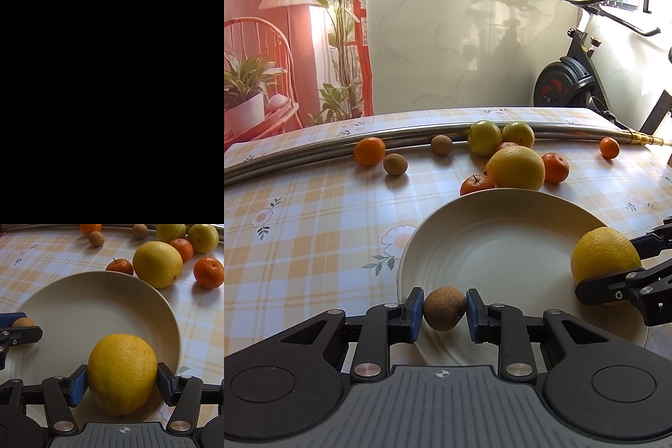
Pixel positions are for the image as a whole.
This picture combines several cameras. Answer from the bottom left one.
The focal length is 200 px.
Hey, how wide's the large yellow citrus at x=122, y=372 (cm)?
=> 4.3 cm
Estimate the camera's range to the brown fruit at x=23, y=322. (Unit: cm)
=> 19.7 cm
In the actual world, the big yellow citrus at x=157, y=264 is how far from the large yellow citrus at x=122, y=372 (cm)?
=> 13.4 cm
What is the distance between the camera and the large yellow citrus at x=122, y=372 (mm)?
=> 111 mm
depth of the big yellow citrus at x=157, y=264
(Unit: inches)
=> 8.0 in
